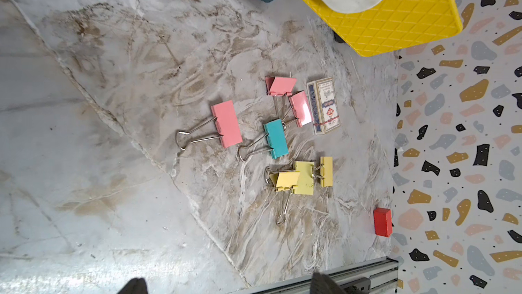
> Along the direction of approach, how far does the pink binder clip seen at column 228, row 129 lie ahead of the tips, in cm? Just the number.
20.5
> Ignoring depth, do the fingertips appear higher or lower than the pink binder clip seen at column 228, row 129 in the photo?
lower
